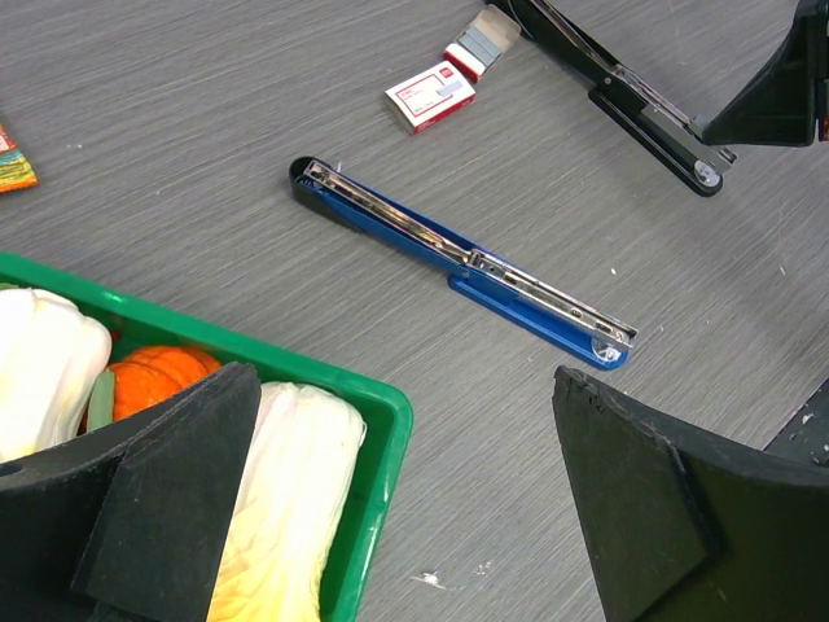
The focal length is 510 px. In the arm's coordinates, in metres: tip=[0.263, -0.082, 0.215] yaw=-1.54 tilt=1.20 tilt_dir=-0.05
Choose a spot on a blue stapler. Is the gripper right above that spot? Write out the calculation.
Blue stapler: at (487, 279)
Where the gripper would land: (351, 424)
Offset right in the picture ≈ 0.099 m
Offset up in the picture ≈ 0.111 m
Picture right, in the arm's axes = (cos(yaw), sin(yaw)) = (cos(-1.54), sin(-1.54)) = (0.031, -1.000)
Picture up, in the arm's axes = (-sin(yaw), cos(yaw)) = (1.000, 0.031)
Move = offset right · picture right + offset up · picture up = 0.099 · (0.031, -1.000) + 0.111 · (1.000, 0.031) = (0.114, -0.096) m
Target = tip + move = (0.263, -0.082) + (0.114, -0.096) = (0.377, -0.178) m
Distance to move = √(0.114² + (-0.096)²) = 0.149 m
Lined up (within 0.02 m)? 0.149 ≥ 0.02, so no
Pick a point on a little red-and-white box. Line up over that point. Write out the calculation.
Little red-and-white box: at (438, 91)
Where the gripper would land: (351, 424)
Offset right in the picture ≈ 0.066 m
Offset up in the picture ≈ 0.276 m
Picture right, in the arm's axes = (cos(yaw), sin(yaw)) = (cos(-1.54), sin(-1.54)) = (0.031, -1.000)
Picture up, in the arm's axes = (-sin(yaw), cos(yaw)) = (1.000, 0.031)
Move = offset right · picture right + offset up · picture up = 0.066 · (0.031, -1.000) + 0.276 · (1.000, 0.031) = (0.278, -0.057) m
Target = tip + move = (0.263, -0.082) + (0.278, -0.057) = (0.541, -0.139) m
Distance to move = √(0.278² + (-0.057)²) = 0.284 m
Already lined up (within 0.02 m)? 0.284 ≥ 0.02, so no
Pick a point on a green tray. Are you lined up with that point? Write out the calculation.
Green tray: at (143, 323)
Where the gripper would land: (351, 424)
Offset right in the picture ≈ -0.112 m
Offset up in the picture ≈ 0.050 m
Picture right, in the arm's axes = (cos(yaw), sin(yaw)) = (cos(-1.54), sin(-1.54)) = (0.031, -1.000)
Picture up, in the arm's axes = (-sin(yaw), cos(yaw)) = (1.000, 0.031)
Move = offset right · picture right + offset up · picture up = -0.112 · (0.031, -1.000) + 0.050 · (1.000, 0.031) = (0.047, 0.114) m
Target = tip + move = (0.263, -0.082) + (0.047, 0.114) = (0.310, 0.032) m
Distance to move = √(0.047² + 0.114²) = 0.123 m
Lined up (within 0.02 m)? 0.123 ≥ 0.02, so no
